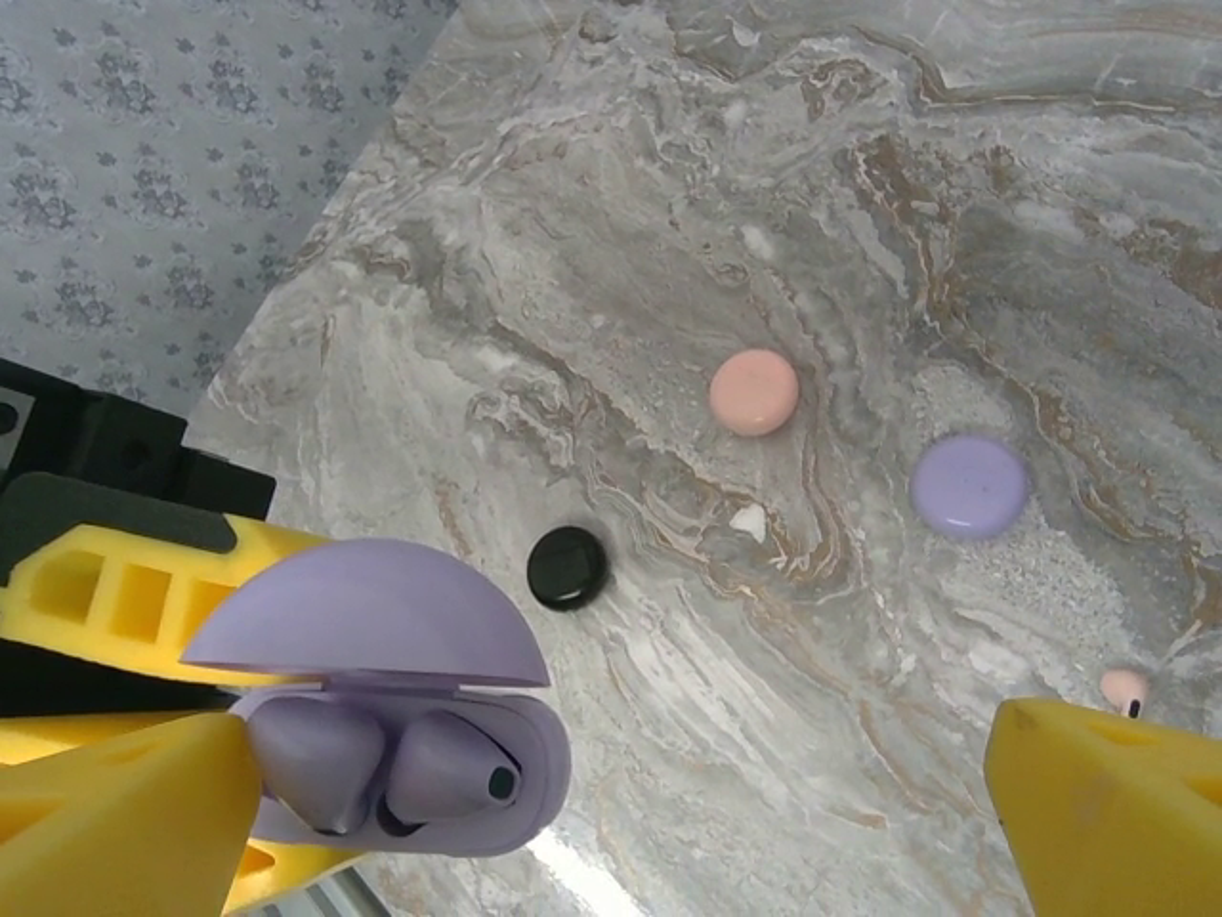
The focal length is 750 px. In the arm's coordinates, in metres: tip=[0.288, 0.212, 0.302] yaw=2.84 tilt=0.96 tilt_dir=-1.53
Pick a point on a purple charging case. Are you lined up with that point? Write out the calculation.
Purple charging case: at (541, 768)
Where the gripper would land if lowered vertically: (904, 788)
Error right in the image: about -0.014 m
Error up in the image: about -0.002 m
Image right, in the arm's axes = (cos(yaw), sin(yaw)) = (cos(2.84), sin(2.84)) = (-0.955, 0.297)
Image up, in the arm's axes = (-sin(yaw), cos(yaw)) = (-0.297, -0.955)
Move = error right * image right + error up * image up = -0.014 * (-0.955, 0.297) + (-0.002) * (-0.297, -0.955) = (0.014, -0.002) m
New position = tip + move = (0.288, 0.212) + (0.014, -0.002) = (0.302, 0.210) m
Distance to move = sqrt(0.014^2 + (-0.002)^2) = 0.014 m
Lined up (within 0.02 m)? 0.014 < 0.02, so yes
